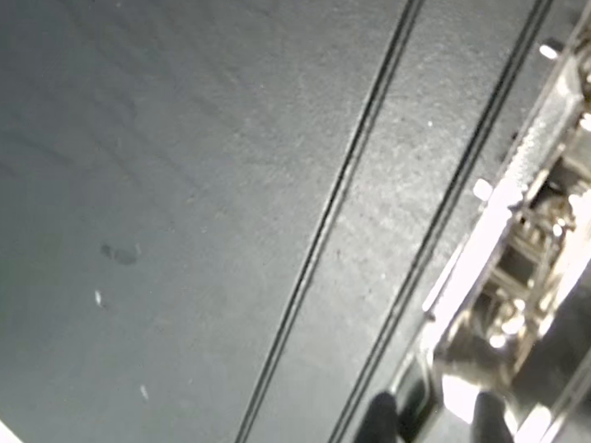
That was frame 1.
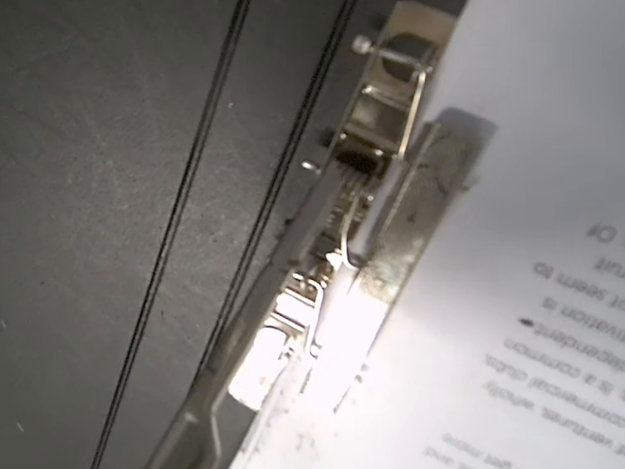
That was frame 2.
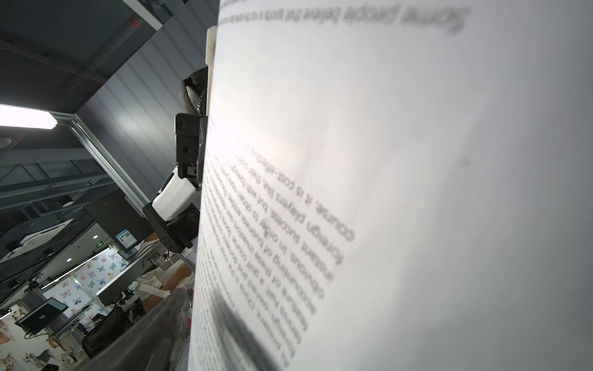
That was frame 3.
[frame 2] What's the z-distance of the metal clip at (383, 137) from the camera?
12.0 cm
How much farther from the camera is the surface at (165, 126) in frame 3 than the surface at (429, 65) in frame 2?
65.3 cm
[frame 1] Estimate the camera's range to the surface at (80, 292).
16.7 cm
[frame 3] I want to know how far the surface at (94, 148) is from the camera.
75.3 cm
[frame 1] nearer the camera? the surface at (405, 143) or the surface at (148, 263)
The surface at (405, 143)
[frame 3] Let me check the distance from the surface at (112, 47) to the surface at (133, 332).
286.1 cm
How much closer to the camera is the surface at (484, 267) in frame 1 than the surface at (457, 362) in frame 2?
4.2 cm
